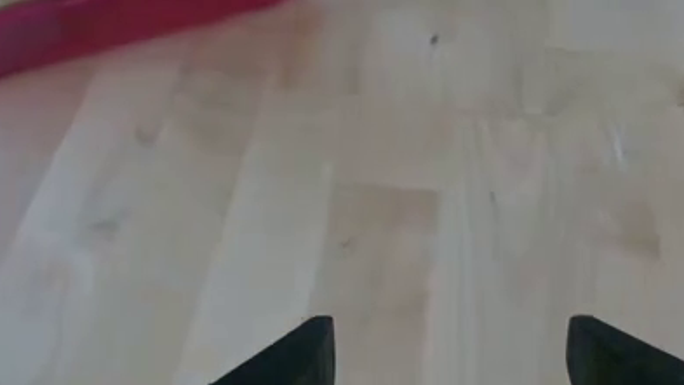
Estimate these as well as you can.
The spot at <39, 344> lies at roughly 23.8 cm from the camera.
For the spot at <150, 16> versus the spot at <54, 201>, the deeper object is the spot at <150, 16>.
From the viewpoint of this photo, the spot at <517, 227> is 23.4 cm away.
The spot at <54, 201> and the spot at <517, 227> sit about 21.1 cm from each other.
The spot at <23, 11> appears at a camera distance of 29.8 cm.
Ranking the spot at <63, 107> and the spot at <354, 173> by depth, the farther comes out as the spot at <63, 107>.
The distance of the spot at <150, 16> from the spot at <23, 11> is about 5.7 cm.
